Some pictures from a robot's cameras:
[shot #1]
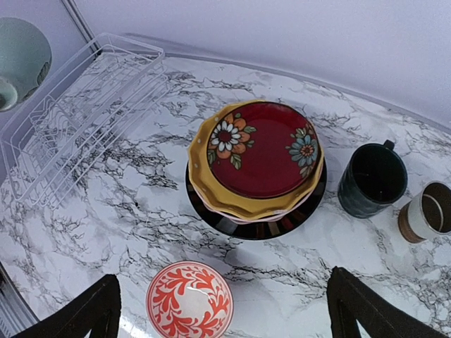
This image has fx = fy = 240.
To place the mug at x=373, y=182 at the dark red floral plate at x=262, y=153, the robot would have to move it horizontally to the left in the image.
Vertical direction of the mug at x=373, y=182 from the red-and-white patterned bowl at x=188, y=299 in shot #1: up
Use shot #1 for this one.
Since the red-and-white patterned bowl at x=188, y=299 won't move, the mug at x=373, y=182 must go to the left in the image to meet it.
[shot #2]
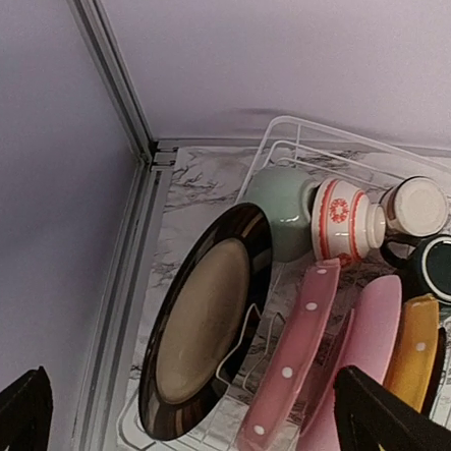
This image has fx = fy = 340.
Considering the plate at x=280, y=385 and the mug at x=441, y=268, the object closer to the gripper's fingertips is the plate.
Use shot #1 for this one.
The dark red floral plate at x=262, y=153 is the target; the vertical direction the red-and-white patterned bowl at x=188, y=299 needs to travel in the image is up.
